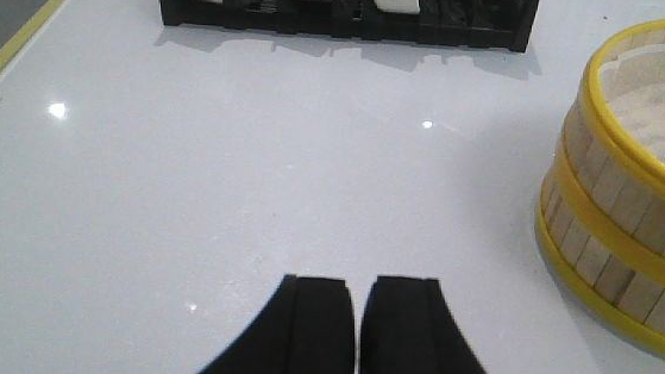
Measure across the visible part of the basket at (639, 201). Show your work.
Physical size ≈ 19.9 cm
Edges: (637, 26), (637, 341)
Apparent size = 341 - 26 = 315 px
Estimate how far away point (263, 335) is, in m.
0.093
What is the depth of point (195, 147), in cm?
50.7
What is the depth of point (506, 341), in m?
0.382
